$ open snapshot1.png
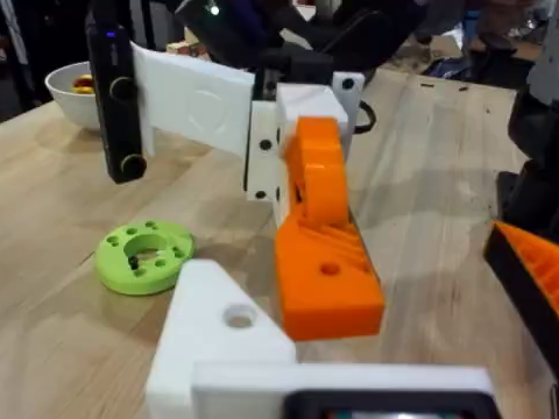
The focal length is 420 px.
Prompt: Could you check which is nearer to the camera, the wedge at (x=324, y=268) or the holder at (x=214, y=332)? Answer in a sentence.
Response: Between the wedge at (x=324, y=268) and the holder at (x=214, y=332), the one more in the foreground is the holder.

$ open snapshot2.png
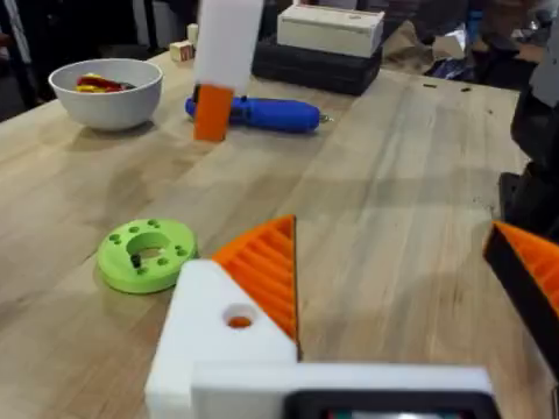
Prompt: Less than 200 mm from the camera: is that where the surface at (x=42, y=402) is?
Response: no

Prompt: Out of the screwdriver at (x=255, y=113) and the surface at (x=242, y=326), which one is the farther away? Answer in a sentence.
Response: Given the screwdriver at (x=255, y=113) and the surface at (x=242, y=326), the farther one from the lens is the screwdriver at (x=255, y=113).

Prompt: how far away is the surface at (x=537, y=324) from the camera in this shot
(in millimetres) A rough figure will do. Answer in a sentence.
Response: The camera sees the surface at (x=537, y=324) at a depth of 159 mm.

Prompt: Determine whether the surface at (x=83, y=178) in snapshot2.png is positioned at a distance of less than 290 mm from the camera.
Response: no

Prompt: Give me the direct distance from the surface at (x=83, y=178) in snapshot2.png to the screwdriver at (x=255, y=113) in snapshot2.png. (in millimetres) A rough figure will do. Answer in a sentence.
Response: The direct distance between the surface at (x=83, y=178) in snapshot2.png and the screwdriver at (x=255, y=113) in snapshot2.png works out to 255 mm.

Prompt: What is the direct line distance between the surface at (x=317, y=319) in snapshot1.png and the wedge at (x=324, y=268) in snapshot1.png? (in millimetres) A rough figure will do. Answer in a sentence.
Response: Measured in 3D, the distance from the surface at (x=317, y=319) in snapshot1.png to the wedge at (x=324, y=268) in snapshot1.png is 23 mm.

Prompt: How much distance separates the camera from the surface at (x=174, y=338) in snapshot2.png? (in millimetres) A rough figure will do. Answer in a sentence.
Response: In camera coordinates, the surface at (x=174, y=338) in snapshot2.png has a depth of 123 mm.

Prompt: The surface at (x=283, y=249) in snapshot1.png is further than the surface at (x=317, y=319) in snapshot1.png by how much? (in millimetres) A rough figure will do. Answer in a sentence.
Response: The surface at (x=283, y=249) in snapshot1.png sits deeper in the scene than the surface at (x=317, y=319) in snapshot1.png, by 23 mm.

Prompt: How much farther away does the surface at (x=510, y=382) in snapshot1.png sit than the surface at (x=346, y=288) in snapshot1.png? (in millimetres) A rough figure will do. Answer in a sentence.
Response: From the camera, the surface at (x=510, y=382) in snapshot1.png is more distant than the surface at (x=346, y=288) in snapshot1.png by 161 mm.

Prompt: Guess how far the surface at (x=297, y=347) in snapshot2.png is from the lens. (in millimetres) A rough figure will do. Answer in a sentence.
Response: Looking through the camera, the surface at (x=297, y=347) in snapshot2.png is about 130 mm away.

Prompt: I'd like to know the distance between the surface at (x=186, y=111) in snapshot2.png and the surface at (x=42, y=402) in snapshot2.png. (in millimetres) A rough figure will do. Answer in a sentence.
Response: distance from the surface at (x=186, y=111) in snapshot2.png to the surface at (x=42, y=402) in snapshot2.png is roughly 465 mm

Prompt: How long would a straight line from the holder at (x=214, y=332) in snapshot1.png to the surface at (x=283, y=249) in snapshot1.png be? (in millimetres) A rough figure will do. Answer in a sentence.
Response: In the real scene, the holder at (x=214, y=332) in snapshot1.png and the surface at (x=283, y=249) in snapshot1.png are separated by 55 mm, point to point.

